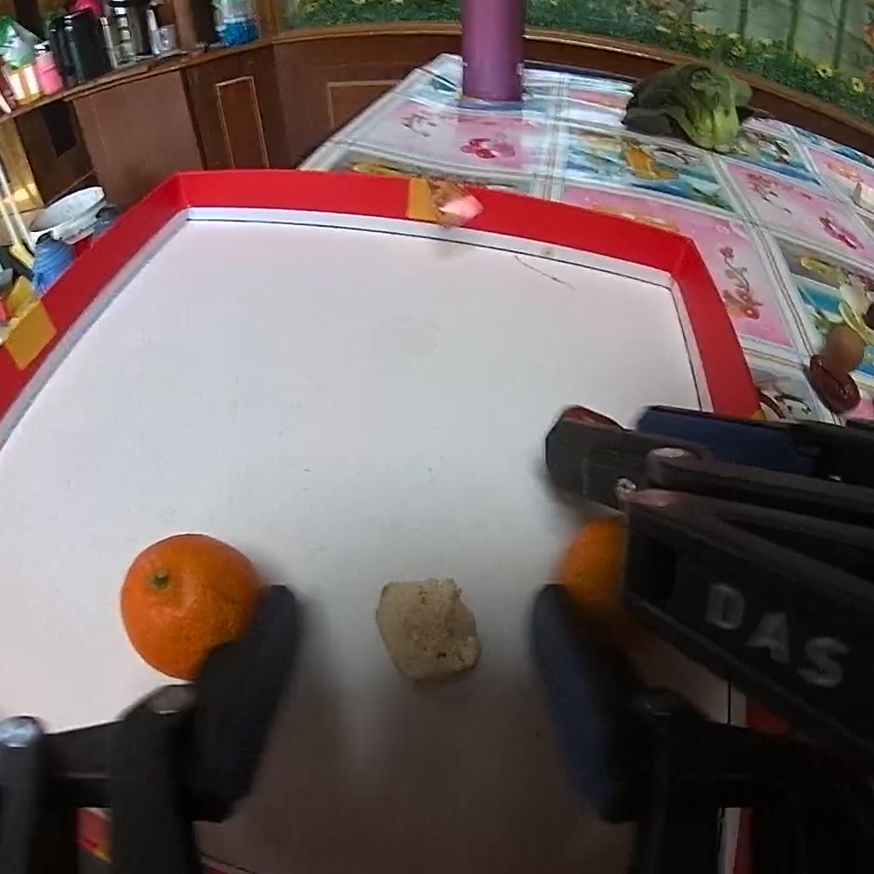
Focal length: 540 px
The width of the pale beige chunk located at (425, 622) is 0.021 m.
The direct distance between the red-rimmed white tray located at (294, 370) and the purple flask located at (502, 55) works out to 0.443 m.
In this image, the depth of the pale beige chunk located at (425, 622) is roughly 0.115 m.
